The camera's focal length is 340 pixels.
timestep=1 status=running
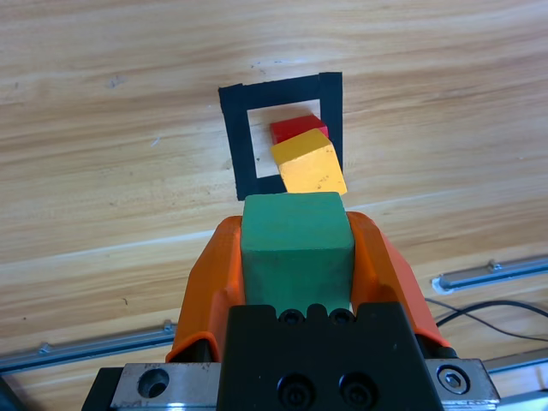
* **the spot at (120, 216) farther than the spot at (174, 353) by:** 22.5cm
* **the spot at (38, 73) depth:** 24.7cm
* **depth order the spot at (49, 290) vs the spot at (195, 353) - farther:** the spot at (49, 290)
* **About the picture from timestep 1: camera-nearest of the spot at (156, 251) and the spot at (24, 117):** the spot at (24, 117)
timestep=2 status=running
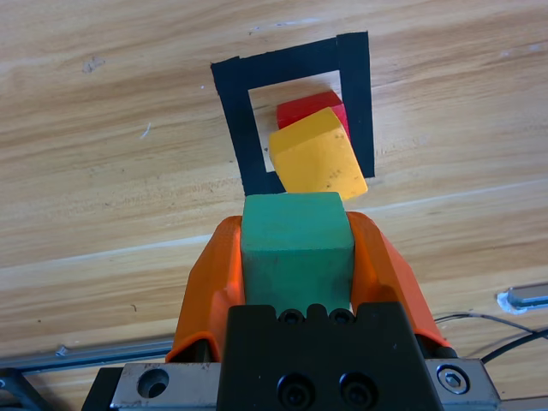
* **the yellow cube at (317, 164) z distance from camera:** 17.0cm
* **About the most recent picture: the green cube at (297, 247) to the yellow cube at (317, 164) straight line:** 6.3cm
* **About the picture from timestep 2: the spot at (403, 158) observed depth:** 25.2cm
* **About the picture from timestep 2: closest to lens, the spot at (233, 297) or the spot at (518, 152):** the spot at (233, 297)
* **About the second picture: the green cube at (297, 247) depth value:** 12.0cm
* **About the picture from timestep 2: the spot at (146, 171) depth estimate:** 25.8cm
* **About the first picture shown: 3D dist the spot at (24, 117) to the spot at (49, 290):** 17.4cm
